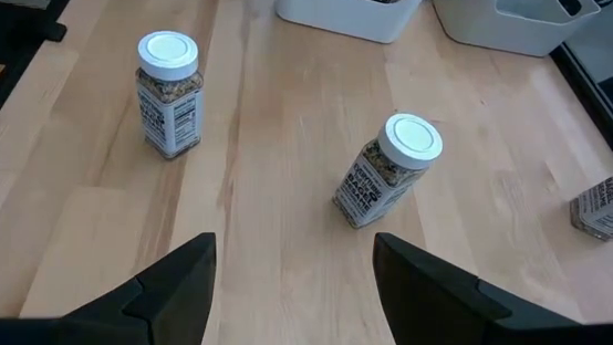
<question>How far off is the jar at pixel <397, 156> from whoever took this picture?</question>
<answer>about 10.1 in</answer>
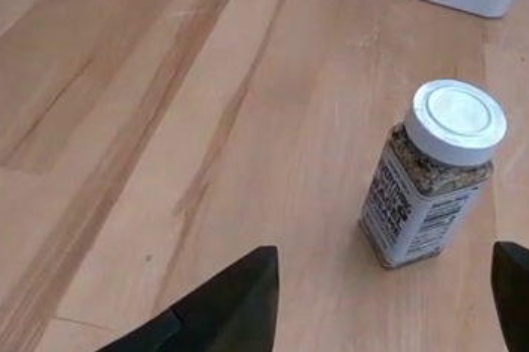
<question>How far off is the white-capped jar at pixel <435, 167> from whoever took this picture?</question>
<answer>about 8.8 in</answer>
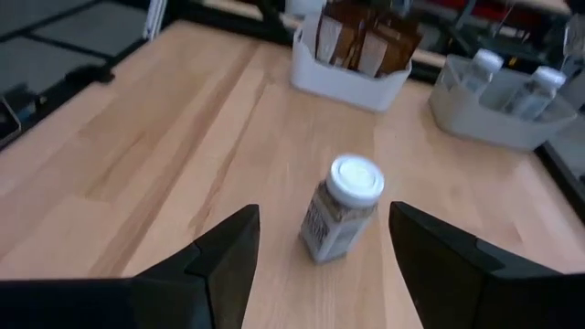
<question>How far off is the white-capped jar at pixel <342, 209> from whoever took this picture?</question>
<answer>about 9.3 in</answer>
